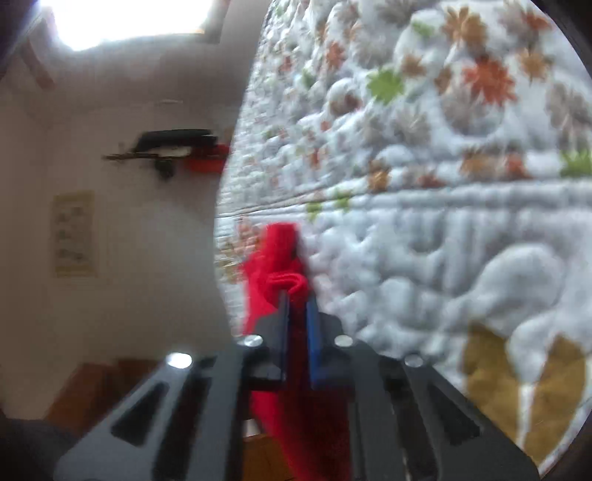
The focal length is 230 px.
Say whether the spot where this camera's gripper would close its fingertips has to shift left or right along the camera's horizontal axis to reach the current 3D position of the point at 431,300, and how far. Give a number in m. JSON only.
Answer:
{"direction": "right", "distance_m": 0.054}

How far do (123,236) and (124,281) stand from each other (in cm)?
45.0

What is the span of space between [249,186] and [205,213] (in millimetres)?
2074

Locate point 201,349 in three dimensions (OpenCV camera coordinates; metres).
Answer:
(-1.068, 1.202, 2.201)

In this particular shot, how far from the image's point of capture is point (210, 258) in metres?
2.273

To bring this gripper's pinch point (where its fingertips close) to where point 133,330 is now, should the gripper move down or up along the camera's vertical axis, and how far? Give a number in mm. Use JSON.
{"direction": "down", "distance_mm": 902}

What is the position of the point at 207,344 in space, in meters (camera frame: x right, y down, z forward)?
(-1.010, 1.153, 2.249)

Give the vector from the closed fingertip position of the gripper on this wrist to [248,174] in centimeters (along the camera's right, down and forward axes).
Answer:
(-8.2, -15.0, 23.6)

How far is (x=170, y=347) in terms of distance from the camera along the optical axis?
204.2 centimetres

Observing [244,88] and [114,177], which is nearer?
[114,177]

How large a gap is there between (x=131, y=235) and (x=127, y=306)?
736 millimetres

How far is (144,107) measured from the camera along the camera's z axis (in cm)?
177.9

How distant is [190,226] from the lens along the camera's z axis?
2.162m

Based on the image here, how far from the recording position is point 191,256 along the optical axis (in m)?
2.173

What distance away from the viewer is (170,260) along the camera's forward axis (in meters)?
2.053

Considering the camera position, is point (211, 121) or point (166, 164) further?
point (211, 121)

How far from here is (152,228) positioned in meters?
1.945

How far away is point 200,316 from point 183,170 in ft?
5.090

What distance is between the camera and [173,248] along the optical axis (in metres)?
2.071

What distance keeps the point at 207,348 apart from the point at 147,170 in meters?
2.033

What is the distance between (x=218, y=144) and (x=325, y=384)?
92.75 inches

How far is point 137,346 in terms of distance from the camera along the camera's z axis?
1.831 meters

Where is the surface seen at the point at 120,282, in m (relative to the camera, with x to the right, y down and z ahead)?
(-1.778, 0.399, 1.757)

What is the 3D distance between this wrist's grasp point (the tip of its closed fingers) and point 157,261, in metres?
2.325
